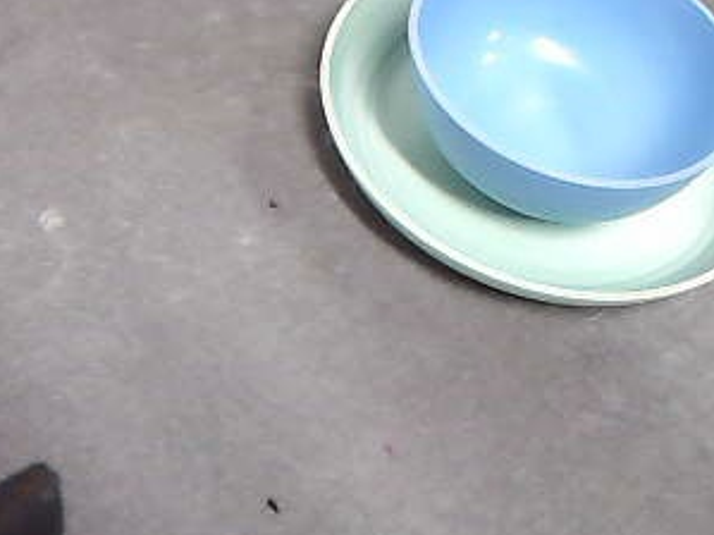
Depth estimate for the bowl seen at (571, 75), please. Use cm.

47.0 cm

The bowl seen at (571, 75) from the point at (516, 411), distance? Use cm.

16.6 cm

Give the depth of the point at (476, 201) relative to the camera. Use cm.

43.0 cm

